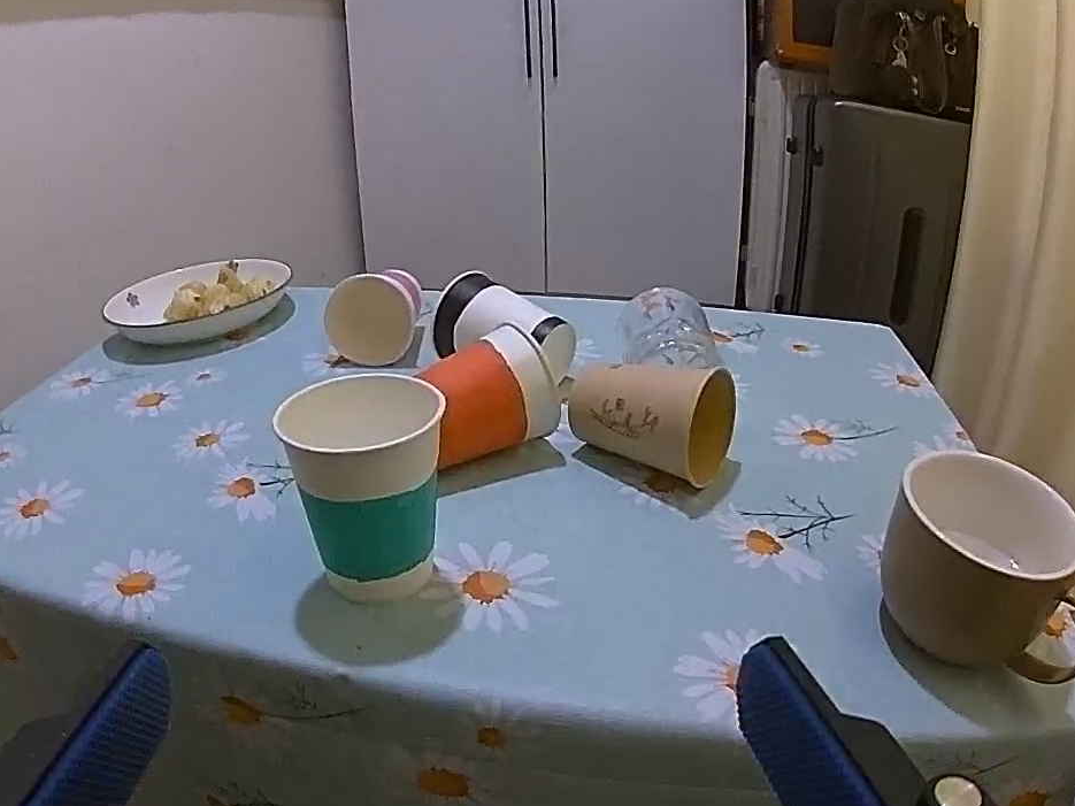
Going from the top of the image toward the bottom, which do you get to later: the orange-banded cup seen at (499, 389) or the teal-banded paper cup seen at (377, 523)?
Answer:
the teal-banded paper cup
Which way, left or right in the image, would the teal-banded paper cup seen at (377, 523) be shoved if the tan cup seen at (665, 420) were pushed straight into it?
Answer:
left
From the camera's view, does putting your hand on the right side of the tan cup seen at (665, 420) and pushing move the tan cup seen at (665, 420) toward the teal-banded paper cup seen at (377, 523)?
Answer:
yes
